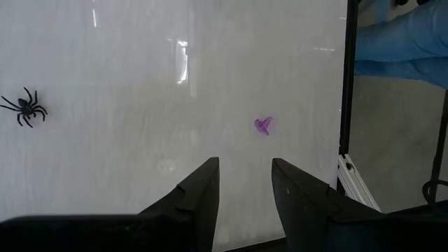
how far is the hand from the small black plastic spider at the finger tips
About 212 mm from the small black plastic spider.
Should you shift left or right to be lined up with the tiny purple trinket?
The answer is right.
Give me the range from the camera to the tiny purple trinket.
About 272 mm.
